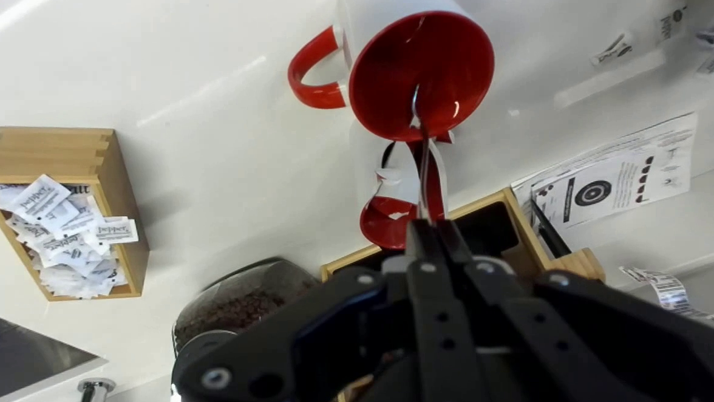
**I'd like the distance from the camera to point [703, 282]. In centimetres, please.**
approximately 51.2 cm

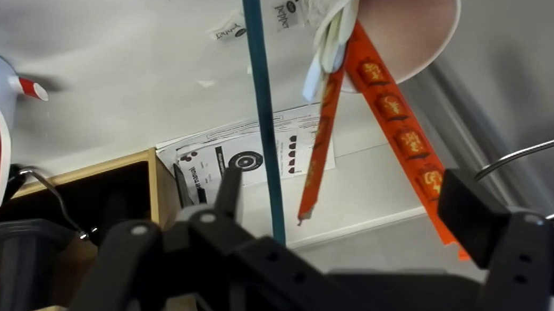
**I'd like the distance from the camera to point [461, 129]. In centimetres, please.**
approximately 31.1 cm

